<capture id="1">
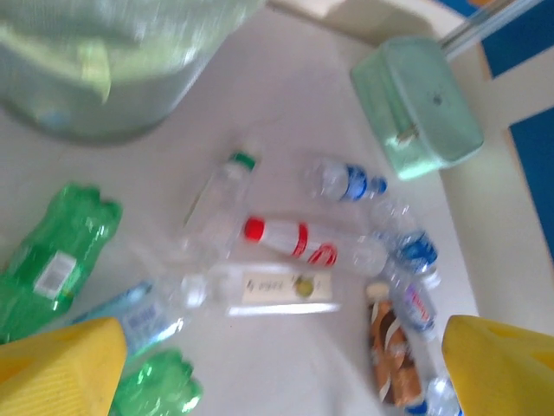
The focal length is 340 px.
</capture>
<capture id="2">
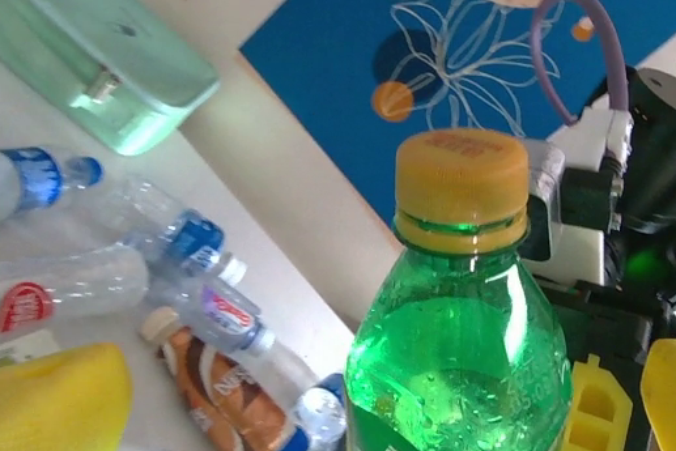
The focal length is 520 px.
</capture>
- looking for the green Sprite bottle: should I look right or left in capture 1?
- left
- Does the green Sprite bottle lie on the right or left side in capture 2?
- right
